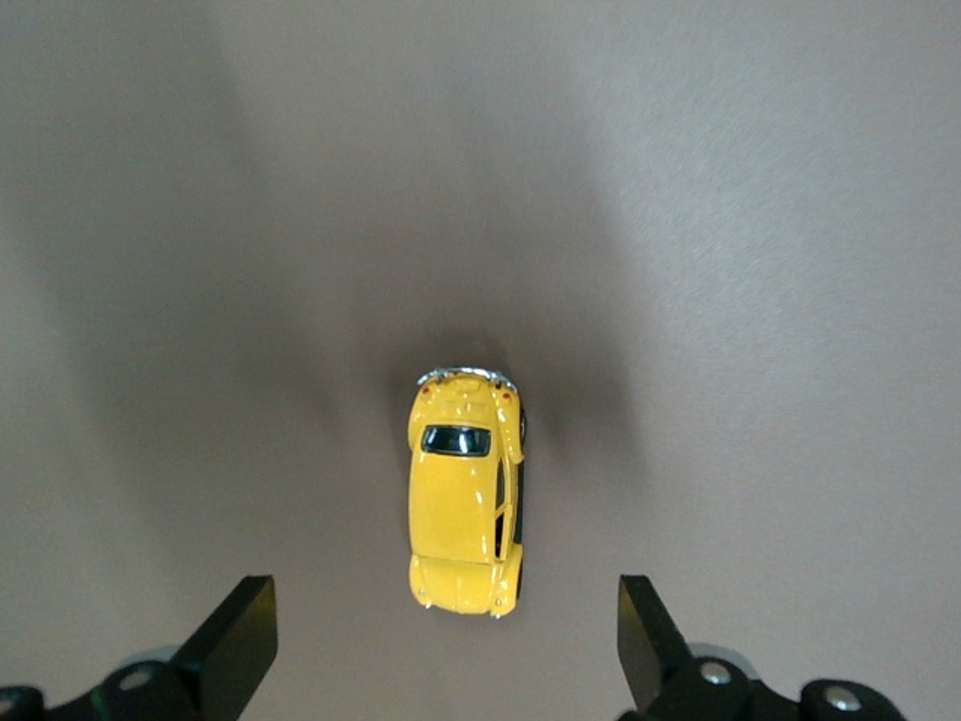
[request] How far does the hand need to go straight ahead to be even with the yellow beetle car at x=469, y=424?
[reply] 5.9 cm in the pointing direction.
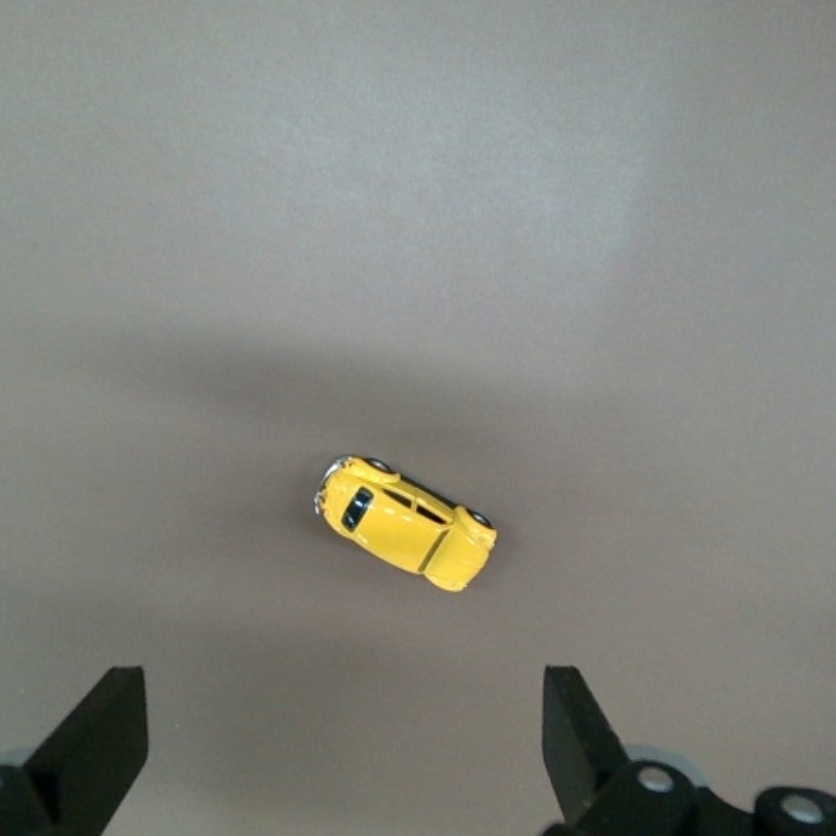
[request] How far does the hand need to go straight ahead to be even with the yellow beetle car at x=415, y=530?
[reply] 21.3 cm in the pointing direction.
